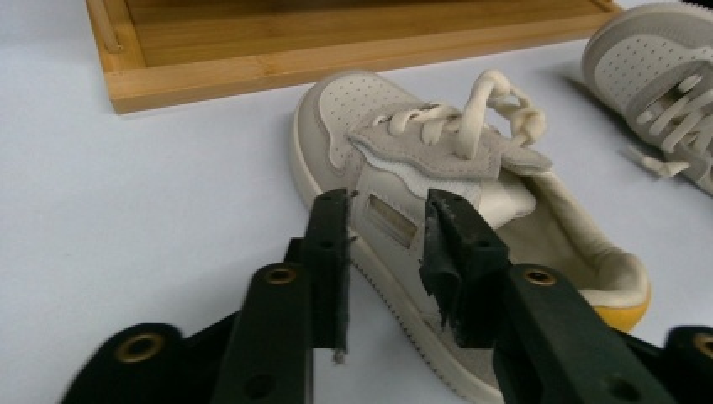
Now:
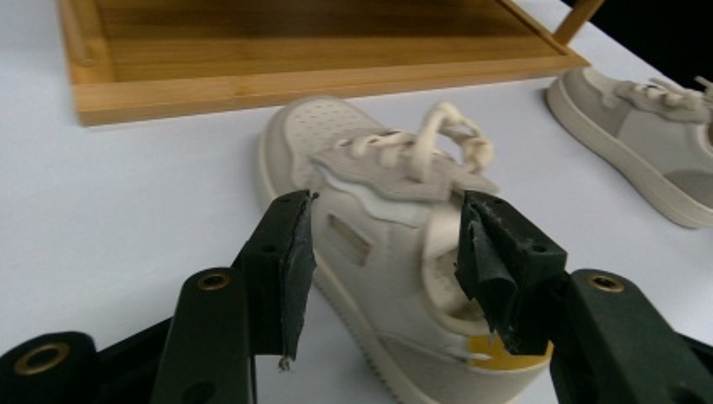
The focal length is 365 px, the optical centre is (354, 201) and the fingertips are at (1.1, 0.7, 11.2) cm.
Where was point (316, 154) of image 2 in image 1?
[354, 132]
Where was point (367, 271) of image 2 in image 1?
[412, 253]
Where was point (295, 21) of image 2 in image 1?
out of view
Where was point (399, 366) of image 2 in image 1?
[447, 348]
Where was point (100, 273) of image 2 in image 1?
[145, 260]
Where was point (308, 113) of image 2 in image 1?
[341, 90]
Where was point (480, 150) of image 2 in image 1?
[530, 121]
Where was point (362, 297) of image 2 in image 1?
[407, 279]
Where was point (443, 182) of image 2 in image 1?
[491, 158]
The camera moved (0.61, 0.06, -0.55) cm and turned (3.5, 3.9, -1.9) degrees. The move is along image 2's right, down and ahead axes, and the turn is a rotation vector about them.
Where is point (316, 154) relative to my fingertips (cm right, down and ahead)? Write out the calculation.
Match in image 1: (354, 132)
Lens distortion: small
Corrected for the turn = (354, 132) rotated by (-3.5, -3.9, 1.9) degrees = (331, 154)
Disparity in x = 331 - 316 = 15 px
Pixels from centre = 331 - 354 = -23 px
Depth = (focal length * move right - pixels from centre * move ahead) / disparity = (365 * 0.61 - (-23) * (-0.55)) / 15 = (222.65 - 12.65) / 15 = 210 / 15 = 14.0 cm
Right of the camera = (x - centre x) * depth / focal length = (316 - 354) * 14.0 / 365 = -1.5 cm
Down from the camera = (y - centre y) * depth / focal length = (154 - 201) * 14.0 / 365 = -1.8 cm
From the fingertips = (right, down, depth) - fingertips = (-1.5, -1.8, 14.0) - (1.1, 0.7, 11.2) = (-2.6, -2.5, 2.8) cm
Would the fingertips close on that exact spot? no
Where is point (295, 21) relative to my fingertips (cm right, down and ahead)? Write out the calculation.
Match in image 1: out of view, so can't triangulate
Depth: about 28.4 cm
Right of the camera = (x - centre x) * depth / focal length = (295 - 354) * 28.4 / 365 = -4.6 cm
Down from the camera = (y - centre y) * depth / focal length = (21 - 201) * 28.4 / 365 = -14.0 cm
From the fingertips = (right, down, depth) - fingertips = (-4.6, -14.0, 28.4) - (1.1, 0.7, 11.2) = (-5.7, -14.7, 17.2) cm
Would the fingertips close on that exact spot? no
